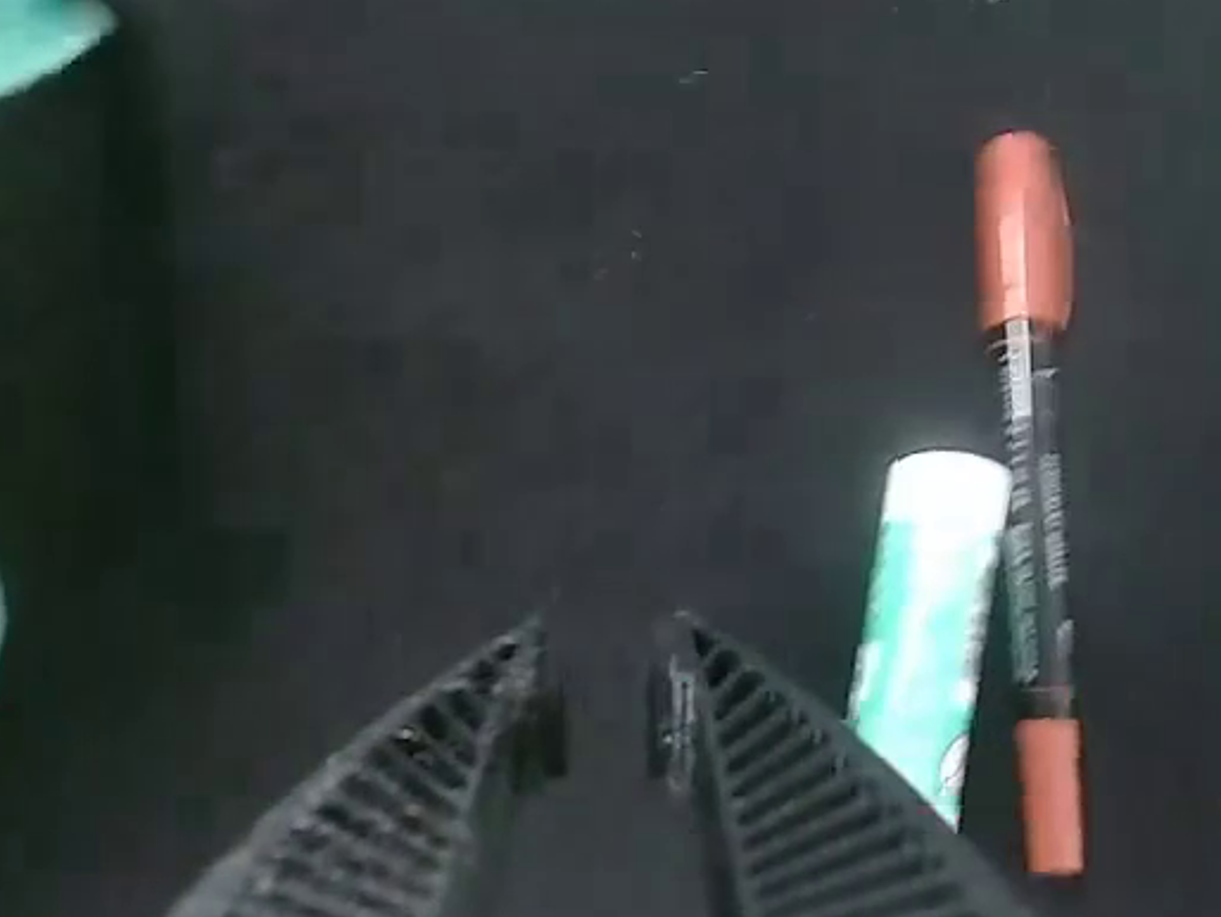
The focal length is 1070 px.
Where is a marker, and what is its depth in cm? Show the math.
Position in the image: (1020, 198)
Endpoints: (1021, 133), (1036, 872)
Size in the image = √((1036 − 1021)² + (872 − 133)²) = 739 px
Actual size ≈ 14.6 cm
Depth = focal length × actual size ÷ size in the image = 1070 × 14.6 ÷ 739 = 21.1 cm
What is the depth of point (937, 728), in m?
0.191
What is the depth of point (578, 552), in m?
0.205
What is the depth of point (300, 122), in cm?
22.2
